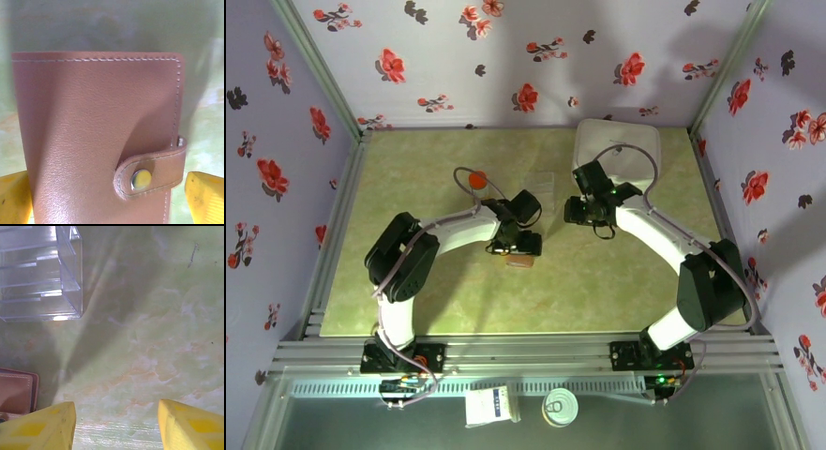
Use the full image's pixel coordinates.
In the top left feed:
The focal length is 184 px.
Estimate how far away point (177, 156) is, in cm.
8.5
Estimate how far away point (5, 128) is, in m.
0.092
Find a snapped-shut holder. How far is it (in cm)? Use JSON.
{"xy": [94, 130], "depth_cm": 7.1}
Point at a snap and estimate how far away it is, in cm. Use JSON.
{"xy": [141, 179], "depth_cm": 8.1}
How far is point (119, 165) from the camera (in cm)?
7.8
